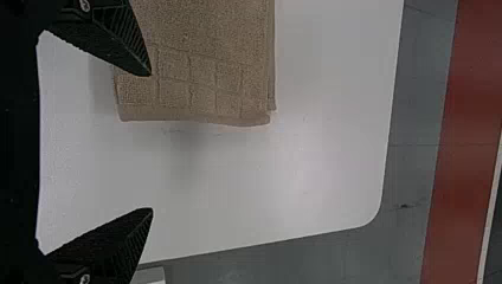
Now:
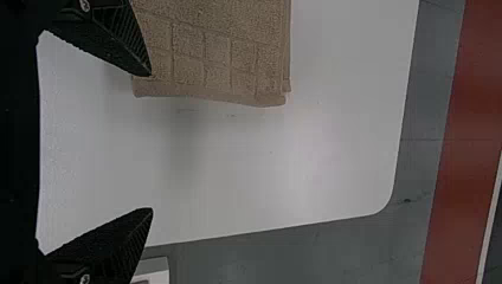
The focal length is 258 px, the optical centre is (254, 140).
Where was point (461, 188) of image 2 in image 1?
[458, 192]
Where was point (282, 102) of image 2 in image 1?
[267, 121]
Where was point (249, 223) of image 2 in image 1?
[237, 239]
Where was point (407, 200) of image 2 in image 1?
[405, 206]
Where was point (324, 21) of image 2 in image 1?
[308, 42]
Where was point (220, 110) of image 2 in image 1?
[207, 131]
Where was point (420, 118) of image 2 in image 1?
[415, 124]
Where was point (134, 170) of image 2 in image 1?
[122, 192]
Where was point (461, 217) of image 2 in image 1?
[459, 221]
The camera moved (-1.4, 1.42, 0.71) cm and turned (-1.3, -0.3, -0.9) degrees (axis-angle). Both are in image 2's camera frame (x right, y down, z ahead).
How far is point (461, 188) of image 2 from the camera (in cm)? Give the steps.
In image 1: (458, 192)
Lens distortion: small
Without the rotation = (458, 192) rotated by (1.3, 0.3, 0.9) degrees = (458, 189)
Parallax in x = 458 - 461 = -3 px, too small to triangulate
Depth: about 198.2 cm
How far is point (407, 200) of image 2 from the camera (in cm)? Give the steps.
In image 1: (405, 206)
Lens distortion: small
Without the rotation = (405, 206) rotated by (1.3, 0.3, 0.9) degrees = (405, 202)
Parallax in x = 405 - 407 = -2 px, too small to triangulate
Depth: about 172.0 cm
